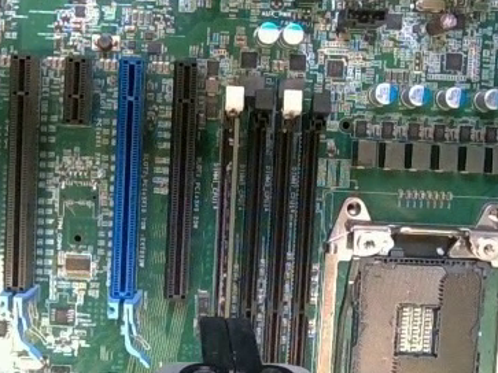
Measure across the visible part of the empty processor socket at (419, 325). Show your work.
Actual span ~ 4.9 cm
Opposite edges: (355, 319), (478, 331)
Span in the image = sqrt((478 - 355)**2 + (331 - 319)**2) = 124 px
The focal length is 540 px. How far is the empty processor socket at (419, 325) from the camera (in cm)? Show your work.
Depth = focal length * actual span / span in the image = 540 * 4.9 / 124 = 21.3 cm
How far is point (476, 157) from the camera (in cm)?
20.5
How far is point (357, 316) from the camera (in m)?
0.212
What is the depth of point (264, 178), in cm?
21.0
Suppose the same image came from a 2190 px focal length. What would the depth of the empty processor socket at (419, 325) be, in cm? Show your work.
Depth = focal length * actual span / span in the image = 2190 * 4.9 / 124 = 86.5 cm
